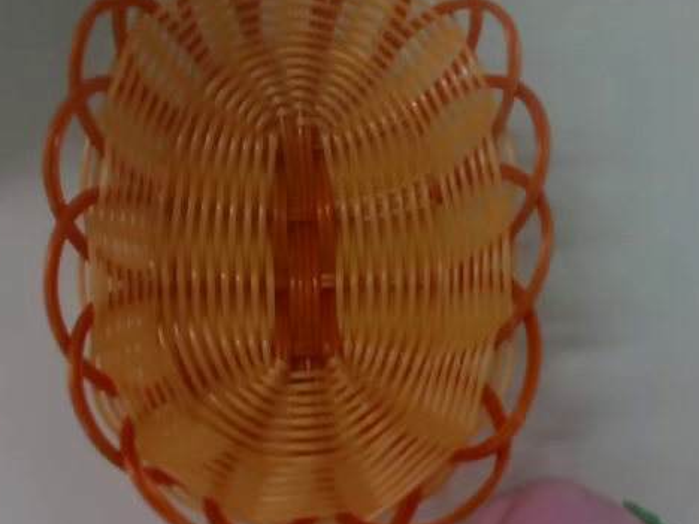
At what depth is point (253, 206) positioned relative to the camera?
0.263 m

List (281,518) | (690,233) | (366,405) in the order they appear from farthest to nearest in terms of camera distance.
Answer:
1. (690,233)
2. (366,405)
3. (281,518)

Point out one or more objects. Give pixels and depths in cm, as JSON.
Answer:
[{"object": "basket", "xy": [296, 267], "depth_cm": 25.7}]

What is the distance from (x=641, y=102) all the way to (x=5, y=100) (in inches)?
7.83

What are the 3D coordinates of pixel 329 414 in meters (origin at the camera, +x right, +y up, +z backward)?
(-0.005, -0.040, -0.239)

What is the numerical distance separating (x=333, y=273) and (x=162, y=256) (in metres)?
0.047

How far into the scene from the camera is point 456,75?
257 mm

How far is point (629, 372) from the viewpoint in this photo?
0.261 meters

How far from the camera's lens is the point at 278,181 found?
26.6 centimetres

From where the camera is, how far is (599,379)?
259 mm

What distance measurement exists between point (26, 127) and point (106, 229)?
6.0 centimetres

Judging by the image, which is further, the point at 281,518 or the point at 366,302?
the point at 366,302

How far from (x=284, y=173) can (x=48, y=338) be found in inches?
3.12

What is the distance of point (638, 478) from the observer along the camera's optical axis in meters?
0.250

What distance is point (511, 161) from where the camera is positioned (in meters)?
0.245

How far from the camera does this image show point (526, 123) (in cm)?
28.7

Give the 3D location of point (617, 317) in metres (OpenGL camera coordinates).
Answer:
(0.080, -0.016, -0.267)

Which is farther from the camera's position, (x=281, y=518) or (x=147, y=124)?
(x=147, y=124)
